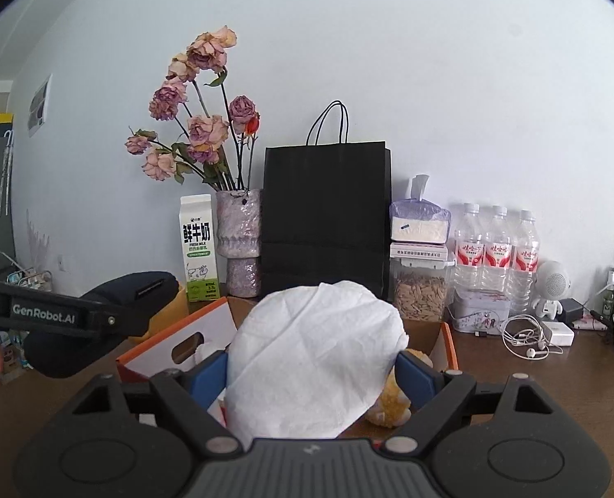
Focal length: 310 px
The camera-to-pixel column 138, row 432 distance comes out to 50 millimeters.
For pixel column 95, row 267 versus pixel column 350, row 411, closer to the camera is pixel column 350, row 411.
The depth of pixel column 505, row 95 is 486 millimeters.
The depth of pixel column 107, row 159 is 955 millimeters.
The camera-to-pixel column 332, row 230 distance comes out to 568 millimeters.
